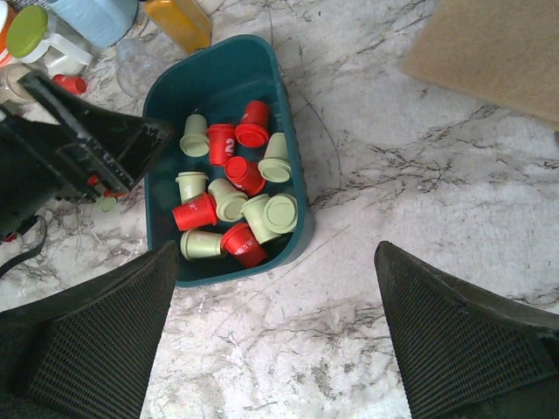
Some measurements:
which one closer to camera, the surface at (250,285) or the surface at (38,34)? surface at (250,285)
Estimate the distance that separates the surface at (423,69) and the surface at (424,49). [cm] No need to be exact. 2
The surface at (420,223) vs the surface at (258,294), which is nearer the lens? surface at (420,223)
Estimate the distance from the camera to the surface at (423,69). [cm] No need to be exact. 31
